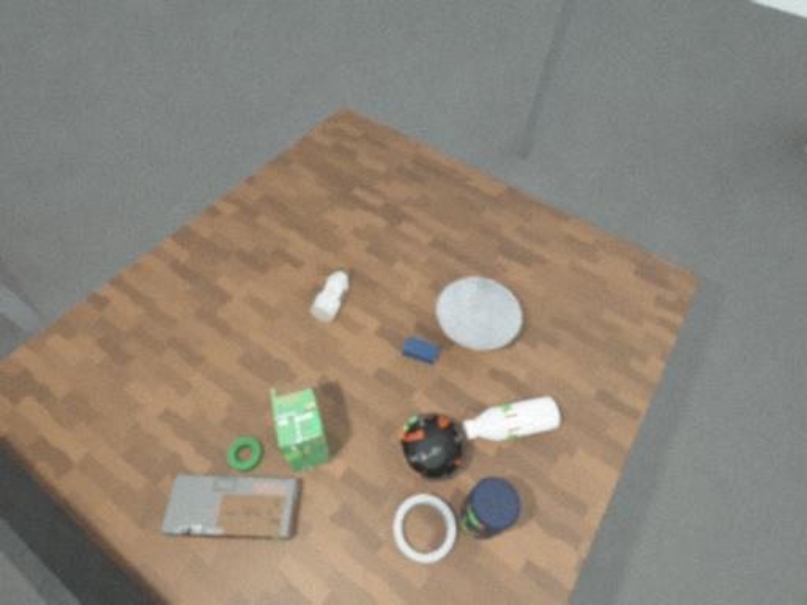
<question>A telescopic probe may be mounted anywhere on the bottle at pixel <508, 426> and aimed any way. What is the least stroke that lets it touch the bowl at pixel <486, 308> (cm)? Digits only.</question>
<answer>11</answer>
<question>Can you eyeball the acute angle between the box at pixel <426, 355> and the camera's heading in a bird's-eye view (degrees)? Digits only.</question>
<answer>74</answer>
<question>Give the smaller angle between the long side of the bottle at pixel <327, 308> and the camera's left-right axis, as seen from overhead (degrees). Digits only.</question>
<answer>71</answer>
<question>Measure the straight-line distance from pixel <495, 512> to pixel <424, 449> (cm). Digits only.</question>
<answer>18</answer>
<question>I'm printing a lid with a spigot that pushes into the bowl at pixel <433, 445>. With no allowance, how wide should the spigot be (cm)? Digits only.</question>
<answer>11</answer>
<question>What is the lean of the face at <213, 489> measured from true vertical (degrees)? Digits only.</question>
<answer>90</answer>
